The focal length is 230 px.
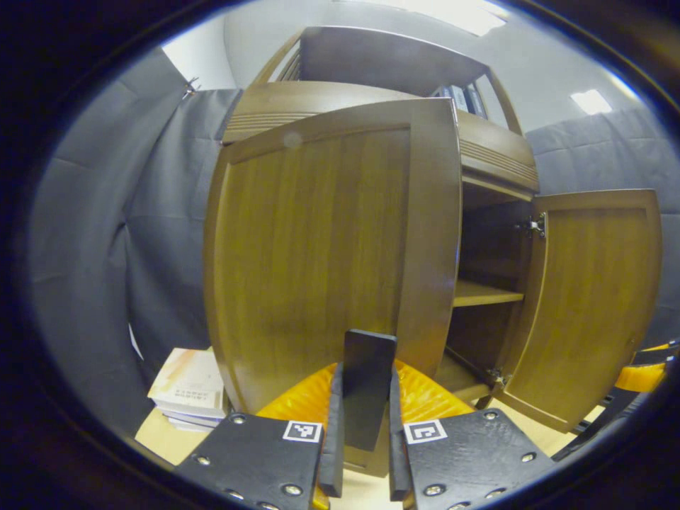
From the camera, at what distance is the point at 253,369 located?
188 mm

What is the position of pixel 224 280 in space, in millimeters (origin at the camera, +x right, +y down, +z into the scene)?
(-113, 27, 200)

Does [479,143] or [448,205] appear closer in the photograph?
[448,205]

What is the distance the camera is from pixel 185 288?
70.7 centimetres

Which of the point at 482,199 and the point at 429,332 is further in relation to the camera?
the point at 482,199

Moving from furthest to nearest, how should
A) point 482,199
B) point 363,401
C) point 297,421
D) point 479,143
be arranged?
point 482,199 → point 479,143 → point 363,401 → point 297,421

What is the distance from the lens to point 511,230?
0.39 m

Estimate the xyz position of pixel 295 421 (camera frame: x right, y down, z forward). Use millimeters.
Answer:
(-22, 81, 72)

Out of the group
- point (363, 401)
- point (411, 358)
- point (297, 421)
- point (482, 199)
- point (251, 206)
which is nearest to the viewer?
point (297, 421)

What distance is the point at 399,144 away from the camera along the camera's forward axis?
141 mm

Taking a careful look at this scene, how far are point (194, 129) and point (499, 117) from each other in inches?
45.32

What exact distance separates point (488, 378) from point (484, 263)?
1.092ft

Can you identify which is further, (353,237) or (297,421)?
(353,237)

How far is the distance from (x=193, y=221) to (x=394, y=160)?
0.84 metres

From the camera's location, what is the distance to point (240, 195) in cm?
19.3

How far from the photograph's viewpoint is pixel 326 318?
0.16 meters

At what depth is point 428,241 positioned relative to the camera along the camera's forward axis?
137mm

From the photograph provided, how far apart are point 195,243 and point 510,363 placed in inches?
40.93

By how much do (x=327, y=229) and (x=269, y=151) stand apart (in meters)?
0.10

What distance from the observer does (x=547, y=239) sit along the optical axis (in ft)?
0.94

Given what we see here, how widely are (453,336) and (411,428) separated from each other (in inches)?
24.44

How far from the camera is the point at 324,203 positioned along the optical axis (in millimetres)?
162

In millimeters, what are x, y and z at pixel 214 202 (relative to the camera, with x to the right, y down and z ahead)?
(-130, -61, 203)
